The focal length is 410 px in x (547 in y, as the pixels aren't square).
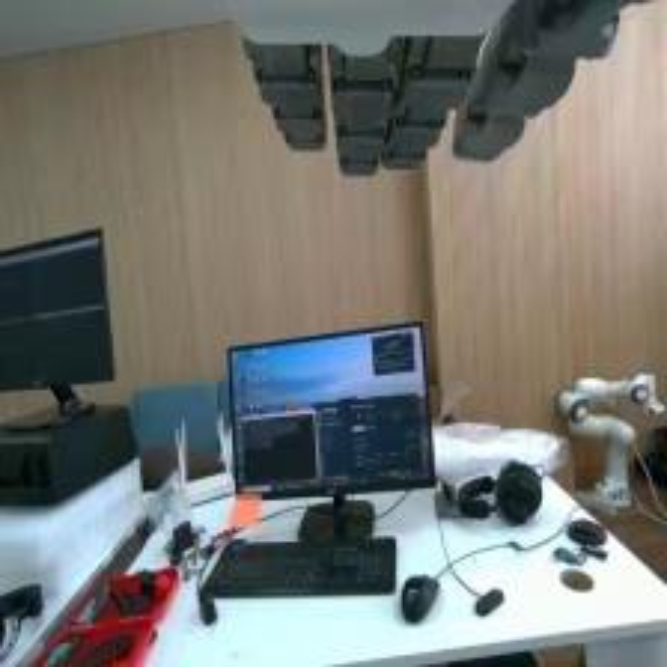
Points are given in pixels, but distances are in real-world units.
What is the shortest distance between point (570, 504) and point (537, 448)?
0.141 meters

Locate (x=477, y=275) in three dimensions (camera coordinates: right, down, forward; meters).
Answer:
(0.891, -0.272, 2.594)

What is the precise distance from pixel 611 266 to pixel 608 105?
771mm

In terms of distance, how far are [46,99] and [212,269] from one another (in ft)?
4.505

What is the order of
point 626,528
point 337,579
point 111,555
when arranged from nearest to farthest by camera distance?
point 337,579 < point 111,555 < point 626,528

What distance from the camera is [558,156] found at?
2.567 meters

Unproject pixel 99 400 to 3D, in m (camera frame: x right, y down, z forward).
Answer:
(-1.675, 0.363, 2.851)

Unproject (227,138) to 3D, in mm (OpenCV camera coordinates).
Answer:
(-746, -990, 2759)

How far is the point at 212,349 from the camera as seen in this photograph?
2.843 meters

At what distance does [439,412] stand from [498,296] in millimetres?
902

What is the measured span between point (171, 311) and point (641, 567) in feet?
8.960

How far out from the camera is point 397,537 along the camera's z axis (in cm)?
102.3

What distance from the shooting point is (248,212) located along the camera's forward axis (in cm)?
280.2

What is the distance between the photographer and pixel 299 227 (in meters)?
2.810

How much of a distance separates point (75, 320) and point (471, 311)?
216.7 centimetres

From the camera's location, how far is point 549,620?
734mm

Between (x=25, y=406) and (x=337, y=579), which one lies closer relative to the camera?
(x=337, y=579)

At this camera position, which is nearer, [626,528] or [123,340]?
[626,528]

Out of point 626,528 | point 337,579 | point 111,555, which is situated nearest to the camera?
point 337,579

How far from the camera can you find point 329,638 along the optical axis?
0.766 meters

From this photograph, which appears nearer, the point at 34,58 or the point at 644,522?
the point at 644,522

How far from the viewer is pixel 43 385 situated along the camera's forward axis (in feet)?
3.893

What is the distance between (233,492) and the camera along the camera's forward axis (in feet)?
4.506
